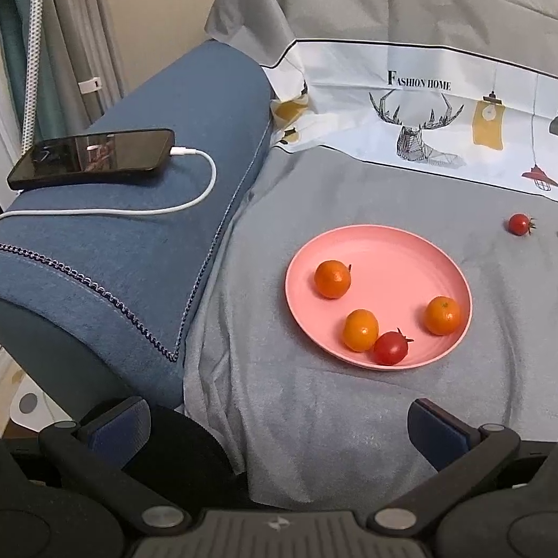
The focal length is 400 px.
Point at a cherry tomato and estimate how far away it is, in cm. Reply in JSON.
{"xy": [391, 348], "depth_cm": 35.5}
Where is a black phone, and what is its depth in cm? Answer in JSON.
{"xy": [93, 158], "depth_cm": 31.9}
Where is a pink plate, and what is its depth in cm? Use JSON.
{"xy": [398, 253], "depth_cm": 45.9}
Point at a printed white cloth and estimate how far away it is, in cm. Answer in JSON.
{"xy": [478, 108], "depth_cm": 62.3}
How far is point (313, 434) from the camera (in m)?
0.333
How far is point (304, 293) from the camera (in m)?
0.422
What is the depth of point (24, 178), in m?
0.301
